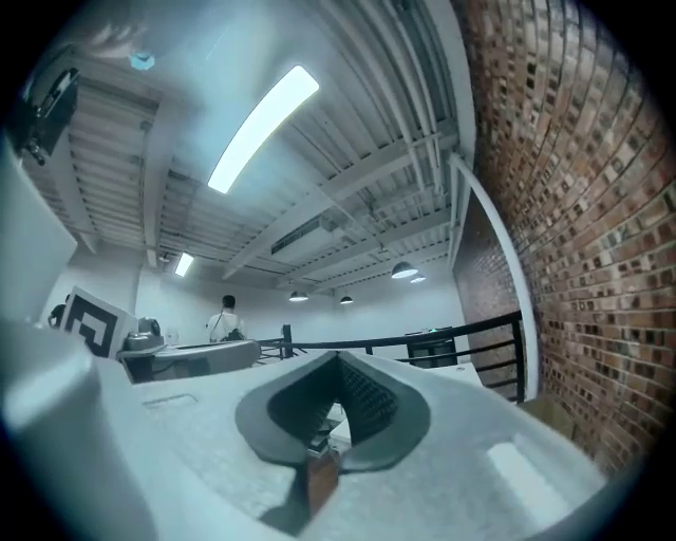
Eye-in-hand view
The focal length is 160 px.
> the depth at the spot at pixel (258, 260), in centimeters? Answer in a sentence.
The spot at pixel (258, 260) sits 393.2 centimeters from the camera.
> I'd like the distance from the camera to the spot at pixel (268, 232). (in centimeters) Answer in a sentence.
The distance from the camera to the spot at pixel (268, 232) is 260.5 centimeters.
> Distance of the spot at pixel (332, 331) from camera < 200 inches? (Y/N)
N
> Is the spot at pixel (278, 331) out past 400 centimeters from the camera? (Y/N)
Y
